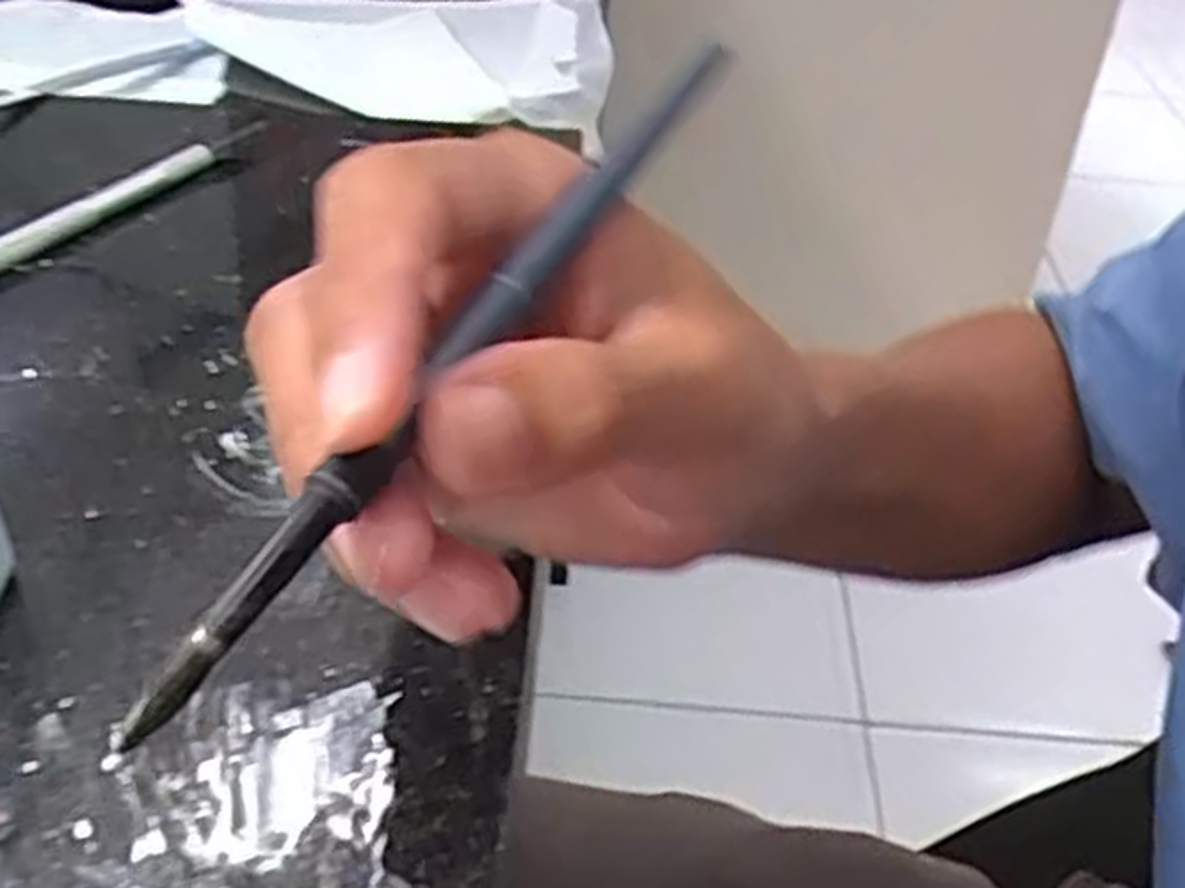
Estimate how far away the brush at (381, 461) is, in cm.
18.5
